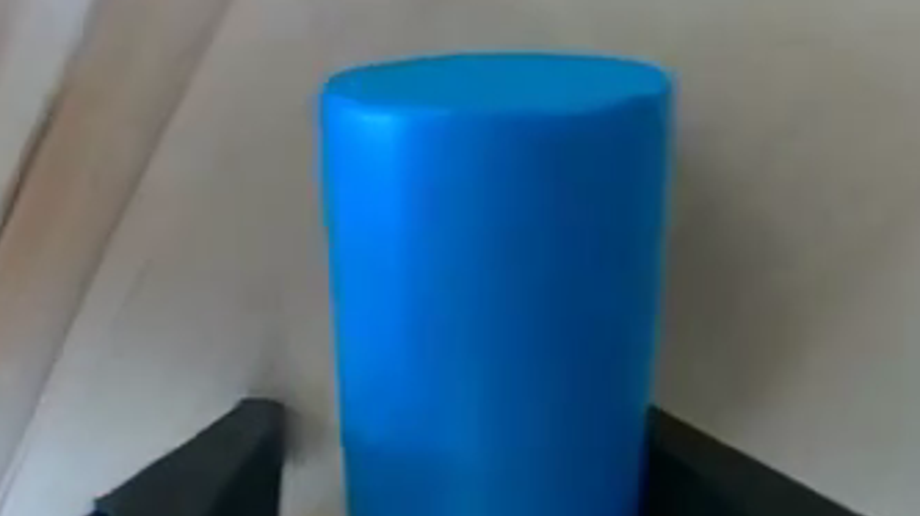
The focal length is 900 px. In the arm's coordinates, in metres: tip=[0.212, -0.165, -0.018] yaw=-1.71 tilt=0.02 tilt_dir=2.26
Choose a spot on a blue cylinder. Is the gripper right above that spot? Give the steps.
Blue cylinder: at (498, 382)
Spot straight below the gripper: (462, 445)
Offset right in the image ≈ 0.000 m
Offset up in the image ≈ 0.022 m
Image right, in the arm's axes = (cos(yaw), sin(yaw)) = (cos(-1.71), sin(-1.71)) = (-0.139, -0.990)
Image up, in the arm's axes = (-sin(yaw), cos(yaw)) = (0.990, -0.139)
Move = offset right × image right + offset up × image up = 0.000 × (-0.139, -0.990) + 0.022 × (0.990, -0.139) = (0.022, -0.003) m
Goal = tip + move = (0.212, -0.165) + (0.022, -0.003) = (0.234, -0.168) m
Distance to move = √(0.022² + (-0.003)²) = 0.022 m
Lined up (within 0.02 m)? 0.022 ≥ 0.02, so no
